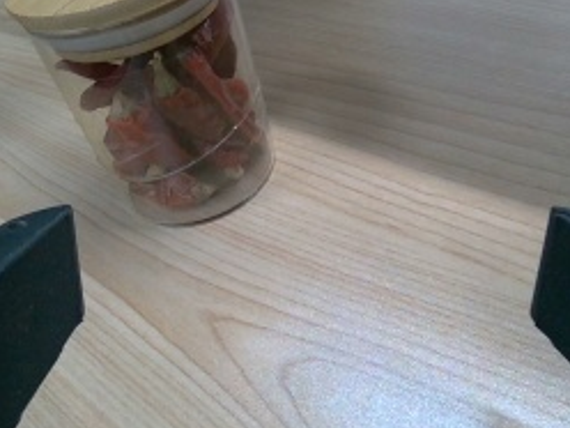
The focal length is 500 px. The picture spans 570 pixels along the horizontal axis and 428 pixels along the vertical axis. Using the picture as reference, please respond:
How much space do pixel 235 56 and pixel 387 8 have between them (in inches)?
5.15

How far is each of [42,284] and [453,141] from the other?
0.142 meters

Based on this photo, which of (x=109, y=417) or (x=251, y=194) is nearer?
(x=109, y=417)

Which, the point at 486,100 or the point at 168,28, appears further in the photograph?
the point at 486,100

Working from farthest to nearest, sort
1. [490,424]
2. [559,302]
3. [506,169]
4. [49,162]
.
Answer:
[49,162], [506,169], [490,424], [559,302]

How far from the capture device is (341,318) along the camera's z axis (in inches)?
5.41

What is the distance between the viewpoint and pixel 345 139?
187 millimetres

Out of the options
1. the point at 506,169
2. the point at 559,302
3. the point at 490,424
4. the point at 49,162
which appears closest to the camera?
the point at 559,302

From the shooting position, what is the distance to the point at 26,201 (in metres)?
0.198

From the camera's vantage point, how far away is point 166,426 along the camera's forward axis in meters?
0.126

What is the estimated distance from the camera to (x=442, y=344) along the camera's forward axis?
12.8cm

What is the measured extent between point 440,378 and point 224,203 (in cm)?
8.5

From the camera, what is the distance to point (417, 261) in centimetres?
14.5

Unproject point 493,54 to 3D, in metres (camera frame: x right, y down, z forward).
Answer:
(0.085, -0.065, 0.206)

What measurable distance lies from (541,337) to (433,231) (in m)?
0.041

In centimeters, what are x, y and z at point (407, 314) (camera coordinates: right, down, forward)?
(3.2, 2.6, 13.5)

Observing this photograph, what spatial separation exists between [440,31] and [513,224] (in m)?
0.115

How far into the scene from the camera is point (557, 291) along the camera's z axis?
0.268 ft

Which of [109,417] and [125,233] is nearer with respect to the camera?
[109,417]

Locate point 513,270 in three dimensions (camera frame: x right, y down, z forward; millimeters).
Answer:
(61, 15, 138)

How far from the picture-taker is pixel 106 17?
11.8cm

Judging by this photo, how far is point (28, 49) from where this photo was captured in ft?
1.002

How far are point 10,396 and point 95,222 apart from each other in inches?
4.69
